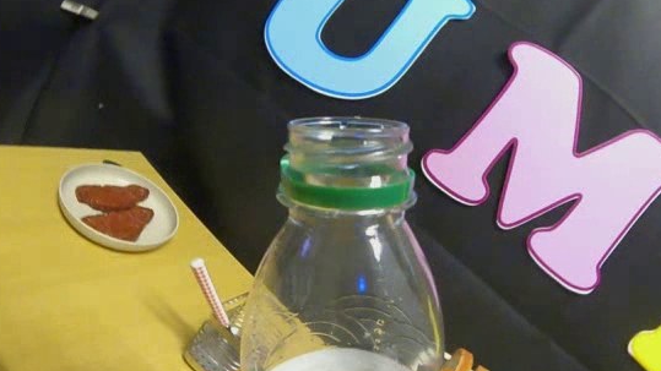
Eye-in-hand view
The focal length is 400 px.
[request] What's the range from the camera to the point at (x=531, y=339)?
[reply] Somewhere near 532 mm.
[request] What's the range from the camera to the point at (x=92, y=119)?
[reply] Somewhere near 933 mm.
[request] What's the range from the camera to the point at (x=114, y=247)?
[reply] Somewhere near 533 mm.
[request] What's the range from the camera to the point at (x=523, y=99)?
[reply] Somewhere near 541 mm.
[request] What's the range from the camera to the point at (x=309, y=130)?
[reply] Somewhere near 92 mm.
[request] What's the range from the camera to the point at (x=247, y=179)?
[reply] Somewhere near 729 mm.
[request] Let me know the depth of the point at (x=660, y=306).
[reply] The depth is 453 mm.
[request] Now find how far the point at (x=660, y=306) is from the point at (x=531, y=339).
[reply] Somewhere around 235 mm.
